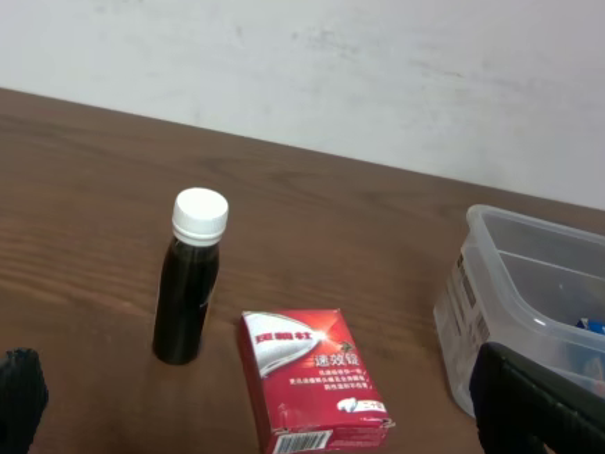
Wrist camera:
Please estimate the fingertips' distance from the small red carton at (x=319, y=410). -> Distance is 6.7 in.
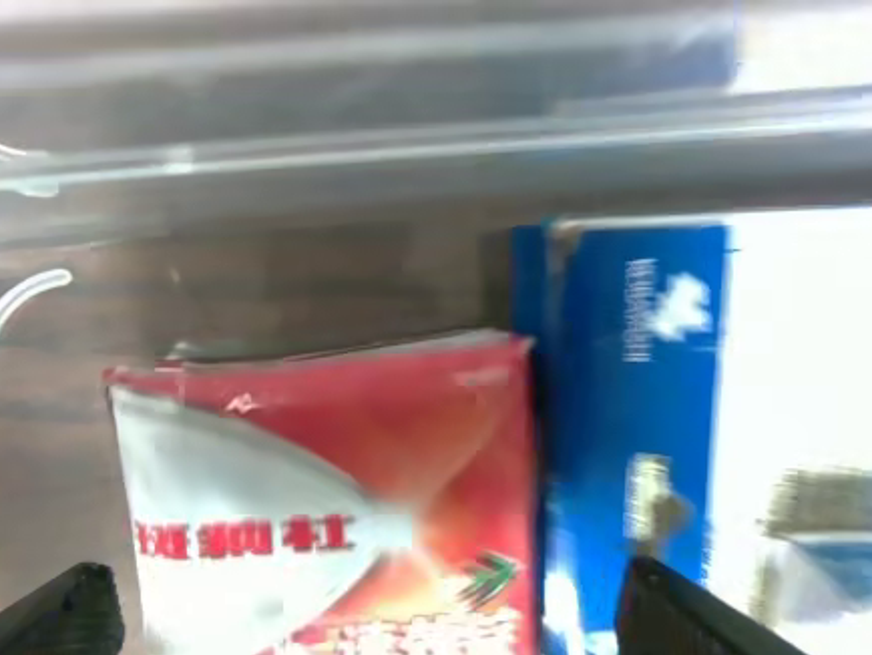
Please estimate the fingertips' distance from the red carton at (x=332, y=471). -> Distance is 0.7 in.
